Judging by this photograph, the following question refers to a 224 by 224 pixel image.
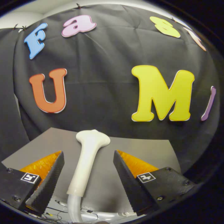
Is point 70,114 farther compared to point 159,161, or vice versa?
point 70,114

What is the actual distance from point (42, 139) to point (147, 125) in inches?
20.18

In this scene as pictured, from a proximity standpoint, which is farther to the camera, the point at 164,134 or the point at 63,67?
the point at 164,134

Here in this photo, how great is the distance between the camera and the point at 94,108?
0.539 metres

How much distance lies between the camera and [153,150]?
0.319 m

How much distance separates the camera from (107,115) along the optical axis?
53.8cm

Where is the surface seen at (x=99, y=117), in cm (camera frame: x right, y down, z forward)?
(-6.8, 3.4, 55.1)

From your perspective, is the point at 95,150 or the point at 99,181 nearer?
the point at 99,181

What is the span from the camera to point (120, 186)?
18.6 cm

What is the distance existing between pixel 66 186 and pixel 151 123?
0.485 m

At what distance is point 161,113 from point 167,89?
0.449 feet

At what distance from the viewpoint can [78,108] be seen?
1.815ft

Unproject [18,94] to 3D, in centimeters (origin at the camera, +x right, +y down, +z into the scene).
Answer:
(-66.7, -16.1, 50.5)

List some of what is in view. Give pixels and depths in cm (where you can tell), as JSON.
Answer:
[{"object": "grey worktop", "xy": [153, 152], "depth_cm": 30.7}, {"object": "single pale hose", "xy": [74, 209]}]

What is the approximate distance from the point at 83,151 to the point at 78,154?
0.196 ft

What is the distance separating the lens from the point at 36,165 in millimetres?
77

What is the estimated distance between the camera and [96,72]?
0.468m

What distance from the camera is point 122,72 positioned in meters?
0.448
